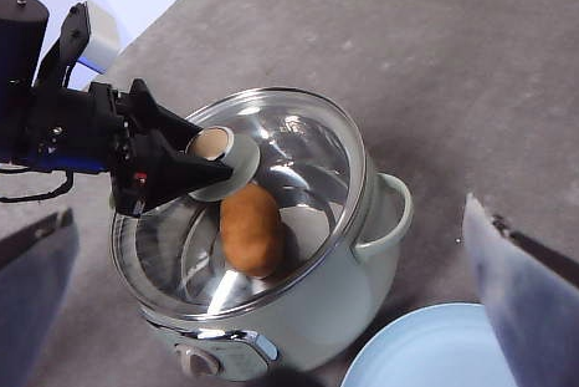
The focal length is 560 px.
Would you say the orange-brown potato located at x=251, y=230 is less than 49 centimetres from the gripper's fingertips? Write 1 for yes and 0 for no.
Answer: 1
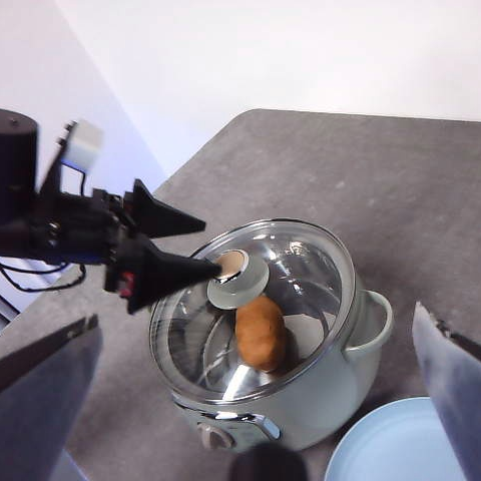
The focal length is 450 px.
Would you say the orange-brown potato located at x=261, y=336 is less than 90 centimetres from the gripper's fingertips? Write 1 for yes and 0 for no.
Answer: 1
